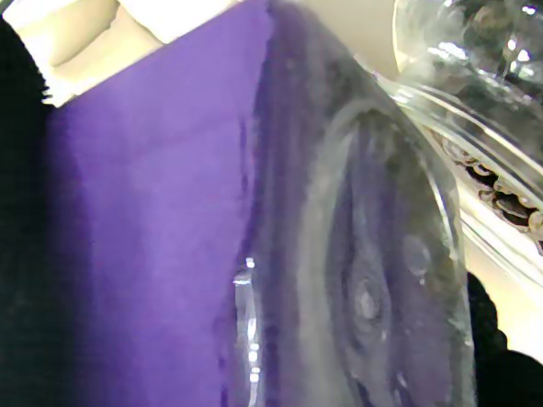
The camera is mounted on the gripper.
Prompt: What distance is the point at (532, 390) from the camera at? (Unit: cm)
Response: The depth is 10.2 cm.

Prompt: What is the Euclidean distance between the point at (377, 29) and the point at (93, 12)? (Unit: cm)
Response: The distance is about 65.3 cm.

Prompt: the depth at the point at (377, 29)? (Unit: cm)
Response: Maybe 56.6 cm.

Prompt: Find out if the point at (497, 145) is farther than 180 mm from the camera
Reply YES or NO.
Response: NO

